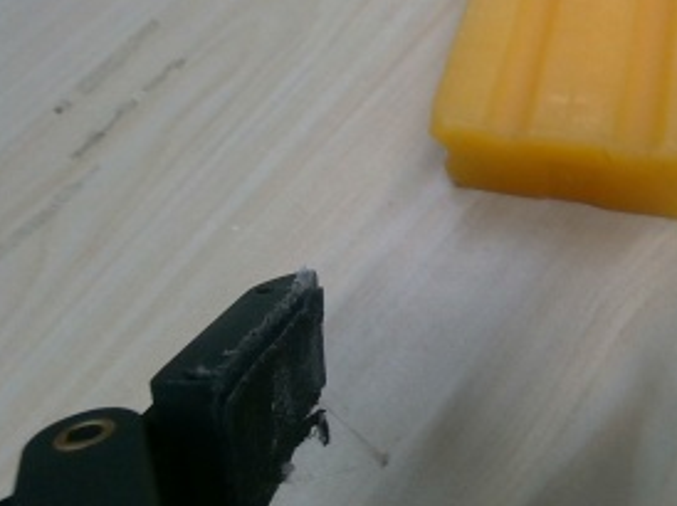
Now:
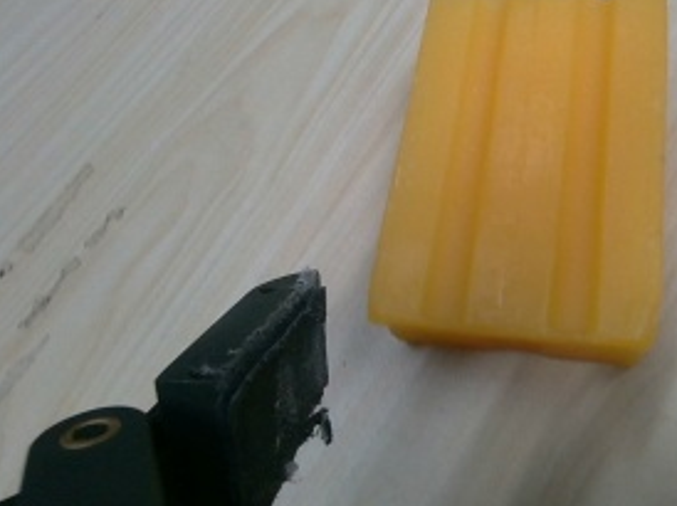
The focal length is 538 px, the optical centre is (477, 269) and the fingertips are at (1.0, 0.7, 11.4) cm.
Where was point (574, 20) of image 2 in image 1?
out of view
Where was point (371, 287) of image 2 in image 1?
[436, 104]
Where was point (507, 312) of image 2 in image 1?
[573, 123]
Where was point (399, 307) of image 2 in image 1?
[463, 115]
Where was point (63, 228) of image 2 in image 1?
[123, 74]
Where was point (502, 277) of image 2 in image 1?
[569, 95]
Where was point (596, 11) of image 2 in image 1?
out of view
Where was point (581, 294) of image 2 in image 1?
[649, 113]
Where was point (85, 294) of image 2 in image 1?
[138, 132]
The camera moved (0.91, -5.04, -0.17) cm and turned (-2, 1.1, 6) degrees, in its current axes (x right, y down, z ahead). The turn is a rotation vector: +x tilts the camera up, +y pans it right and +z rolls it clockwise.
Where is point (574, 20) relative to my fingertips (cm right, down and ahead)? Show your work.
Same point in image 1: out of view, so can't triangulate
Depth by eye ≈ 15.2 cm
Right of the camera = (x - centre x) · depth / focal length = (574 - 477) · 15.2 / 538 = 2.7 cm
Down from the camera = (y - centre y) · depth / focal length = (20 - 269) · 15.2 / 538 = -7.0 cm
Offset = (right, down, depth) - fingertips = (2.7, -7.0, 15.2) - (1.0, 0.7, 11.4) = (1.7, -7.7, 3.8) cm
Between the fingers? no
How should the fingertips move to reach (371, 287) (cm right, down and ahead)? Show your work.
Same point in image 1: (436, 104)
Lens distortion: small
With the camera's turn undone = (436, 104) rotated by (2, -1.1, -6) degrees = (407, 89)
Parallax in y = 89 - 287 = -198 px
Pixels from centre = 89 - 269 = -180 px
Depth = (focal length · move down - pixels from centre · move ahead) / parallax = (538 · (-5.04) - (-180) · (-0.17)) / (-198) = (-2711.52 - 30.6) / (-198) = -2742.12 / (-198) = 13.8 cm
Right of the camera = (x - centre x) · depth / focal length = (371 - 477) · 13.8 / 538 = -2.7 cm
Down from the camera = (y - centre y) · depth / focal length = (287 - 269) · 13.8 / 538 = 0.5 cm
Offset = (right, down, depth) - fingertips = (-2.7, 0.5, 13.8) - (1.0, 0.7, 11.4) = (-3.7, -0.2, 2.4) cm
Between the fingers? no
